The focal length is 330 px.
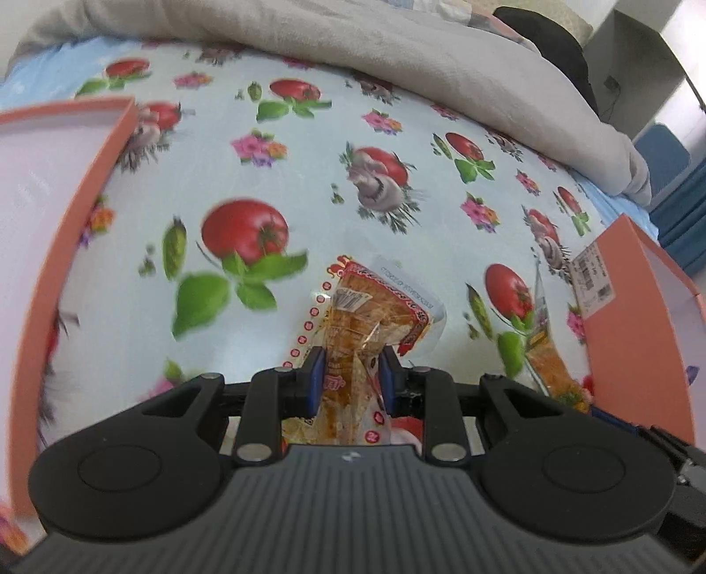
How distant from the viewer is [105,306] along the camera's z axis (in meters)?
0.169

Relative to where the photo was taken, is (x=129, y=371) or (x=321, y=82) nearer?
(x=129, y=371)

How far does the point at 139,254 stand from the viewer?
7.80 inches

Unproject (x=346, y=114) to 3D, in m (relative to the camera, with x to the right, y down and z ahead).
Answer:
(-0.010, -0.206, 0.384)

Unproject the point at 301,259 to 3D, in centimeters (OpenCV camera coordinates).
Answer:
(-3.9, -1.3, 24.6)

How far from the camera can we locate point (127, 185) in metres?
0.223

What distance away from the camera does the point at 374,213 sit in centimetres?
30.4

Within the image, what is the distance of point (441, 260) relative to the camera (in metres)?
0.302

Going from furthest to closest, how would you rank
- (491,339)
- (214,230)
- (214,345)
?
(491,339)
(214,230)
(214,345)

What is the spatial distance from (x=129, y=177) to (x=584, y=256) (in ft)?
1.709

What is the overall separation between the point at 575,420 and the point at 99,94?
0.499 metres

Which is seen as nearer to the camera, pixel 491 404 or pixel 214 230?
pixel 491 404

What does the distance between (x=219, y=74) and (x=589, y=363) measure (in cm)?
58.9

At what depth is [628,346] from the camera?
25.2cm

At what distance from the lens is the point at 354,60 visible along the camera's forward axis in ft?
1.424

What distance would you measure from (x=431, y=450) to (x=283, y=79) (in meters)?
0.468

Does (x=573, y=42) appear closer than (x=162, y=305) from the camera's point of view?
No

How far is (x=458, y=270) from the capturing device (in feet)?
0.995

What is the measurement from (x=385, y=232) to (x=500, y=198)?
211 mm

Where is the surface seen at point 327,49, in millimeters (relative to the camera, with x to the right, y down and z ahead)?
(-41, -347, 417)

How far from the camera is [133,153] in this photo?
243mm

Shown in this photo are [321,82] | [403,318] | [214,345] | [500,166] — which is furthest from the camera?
[500,166]

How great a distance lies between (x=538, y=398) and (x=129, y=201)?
0.941 ft
